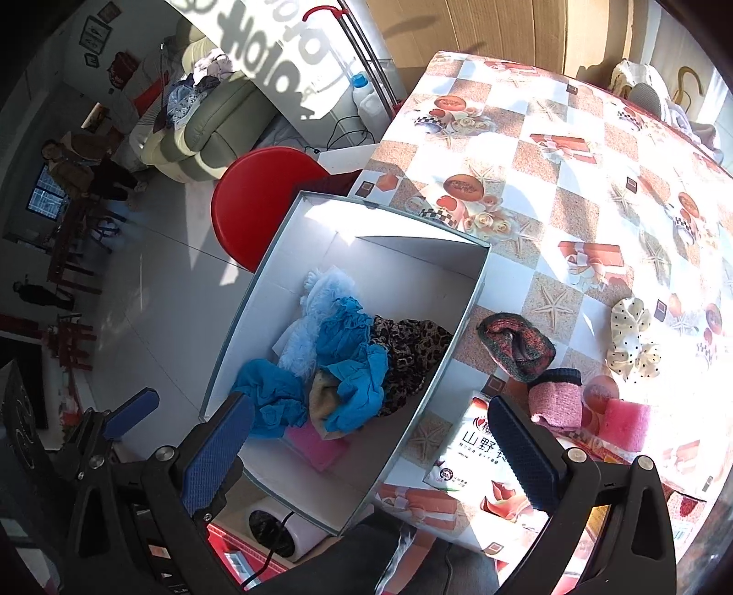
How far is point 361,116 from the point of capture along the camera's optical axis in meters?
0.909

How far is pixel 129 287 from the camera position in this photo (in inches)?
66.74

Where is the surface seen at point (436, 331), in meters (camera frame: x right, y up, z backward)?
(0.067, -0.018, -0.278)

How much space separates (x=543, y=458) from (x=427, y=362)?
0.670 ft

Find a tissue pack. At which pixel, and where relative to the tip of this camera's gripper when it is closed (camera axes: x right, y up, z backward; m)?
(481, 462), offset (0.095, -0.092, -0.075)

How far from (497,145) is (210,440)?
1.411 ft

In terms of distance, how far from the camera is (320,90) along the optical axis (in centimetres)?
77.9

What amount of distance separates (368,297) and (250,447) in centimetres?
22.7

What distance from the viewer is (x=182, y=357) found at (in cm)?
126.0

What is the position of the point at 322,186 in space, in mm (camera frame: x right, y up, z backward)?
(-118, 315, -651)

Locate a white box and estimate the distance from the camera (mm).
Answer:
(408, 270), 325 mm

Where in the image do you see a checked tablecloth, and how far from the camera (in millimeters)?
(573, 206), 268 millimeters

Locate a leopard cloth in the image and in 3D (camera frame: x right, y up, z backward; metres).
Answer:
(408, 348), at (0.038, -0.035, -0.272)

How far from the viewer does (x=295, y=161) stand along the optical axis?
0.588m

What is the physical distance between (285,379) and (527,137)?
0.451m

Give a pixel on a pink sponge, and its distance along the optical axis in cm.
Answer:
(316, 444), 29.9 cm

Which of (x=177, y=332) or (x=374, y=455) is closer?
(x=374, y=455)

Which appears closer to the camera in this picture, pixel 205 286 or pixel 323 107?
pixel 323 107

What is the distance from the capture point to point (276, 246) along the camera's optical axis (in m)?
0.285

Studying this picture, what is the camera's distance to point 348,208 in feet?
0.916

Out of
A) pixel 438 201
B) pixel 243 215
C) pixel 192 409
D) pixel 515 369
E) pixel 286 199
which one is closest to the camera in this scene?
pixel 515 369

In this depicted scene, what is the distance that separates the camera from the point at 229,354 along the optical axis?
283 mm

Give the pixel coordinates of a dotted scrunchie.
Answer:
(632, 339)
